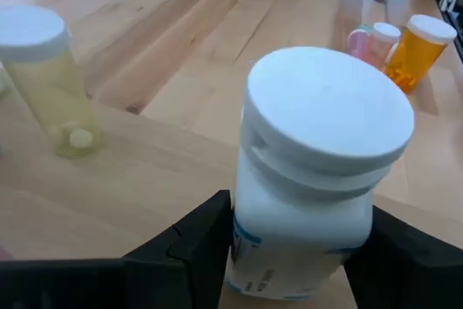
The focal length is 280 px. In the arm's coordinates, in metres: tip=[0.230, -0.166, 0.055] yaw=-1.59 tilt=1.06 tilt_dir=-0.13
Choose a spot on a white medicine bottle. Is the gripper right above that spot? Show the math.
White medicine bottle: pixel (316, 179)
Spot straight below the gripper: (280, 203)
Gap right in the picture ≈ -0.005 m (measured in the arm's xy plane; from this camera angle, the point appears right of the landing spot)
Gap up in the picture ≈ -0.020 m (measured in the arm's xy plane; from this camera angle, the point appears above the landing spot)
Picture right, in the arm's axes = (cos(yaw), sin(yaw)) = (cos(-1.59), sin(-1.59)) = (-0.019, -1.000)
Picture up, in the arm's axes = (-sin(yaw), cos(yaw)) = (1.000, -0.019)
Move = gap right × picture right + gap up × picture up = -0.005 × (-0.019, -1.000) + (-0.020) × (1.000, -0.019) = (-0.020, 0.005) m
Goal = tip + move = (0.230, -0.166) + (-0.020, 0.005) = (0.210, -0.161) m
Length of the move = √((-0.020)² + 0.005²) = 0.021 m
Lined up (within 0.02 m)? 0.021 ≥ 0.02, so no
